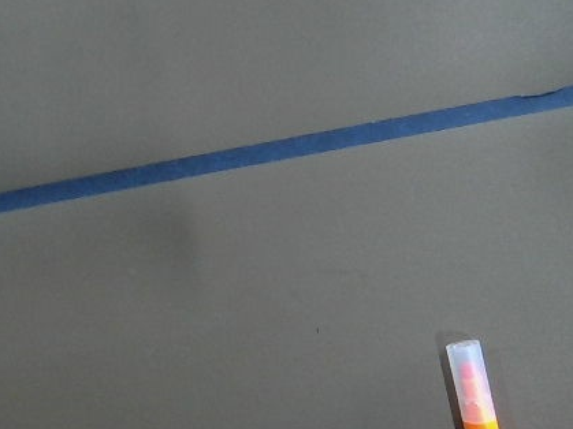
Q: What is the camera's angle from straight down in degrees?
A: 2
